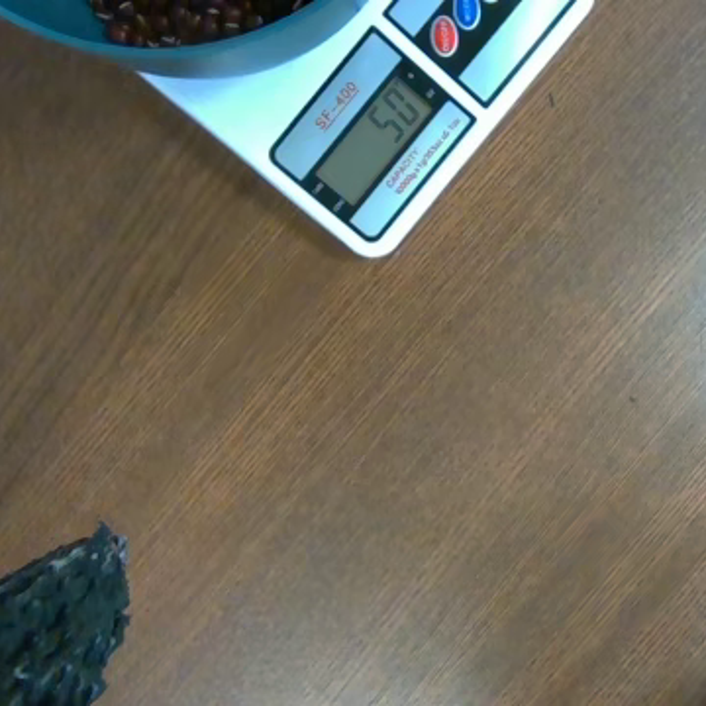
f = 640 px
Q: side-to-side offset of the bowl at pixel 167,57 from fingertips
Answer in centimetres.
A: left 7.4
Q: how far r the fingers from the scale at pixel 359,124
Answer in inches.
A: 8.2
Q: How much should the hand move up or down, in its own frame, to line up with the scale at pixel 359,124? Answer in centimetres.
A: up 4.2
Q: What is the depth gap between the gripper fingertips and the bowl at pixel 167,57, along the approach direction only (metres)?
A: 0.126
